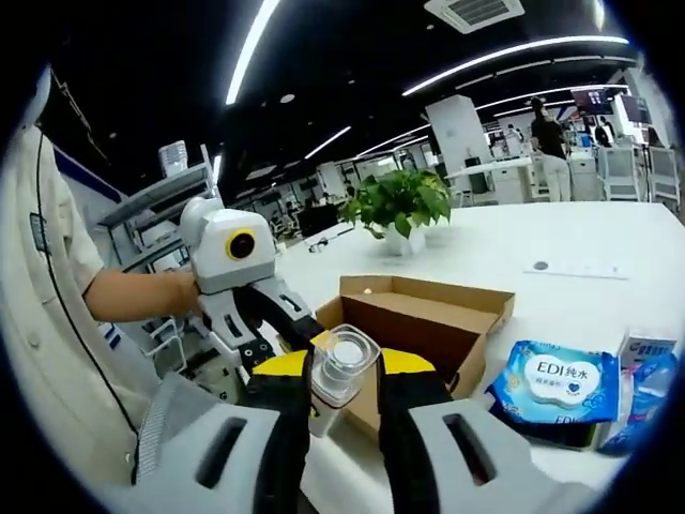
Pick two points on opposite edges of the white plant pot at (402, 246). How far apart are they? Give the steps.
Real size ≈ 14.2 cm
Opposite edges: (385, 239), (425, 239)
Size in pixels = 425 - 385 = 40 px
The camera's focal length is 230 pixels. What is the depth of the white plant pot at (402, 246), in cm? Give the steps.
Distance = focal length · real size / size in pixels = 230 · 14.2 / 40 = 81.7 cm
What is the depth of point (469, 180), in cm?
403.1
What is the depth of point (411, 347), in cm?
31.4
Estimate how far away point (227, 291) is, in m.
0.178
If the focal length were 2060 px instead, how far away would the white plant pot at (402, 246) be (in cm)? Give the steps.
Distance = focal length · real size / size in pixels = 2060 · 14.2 / 40 = 731.3 cm
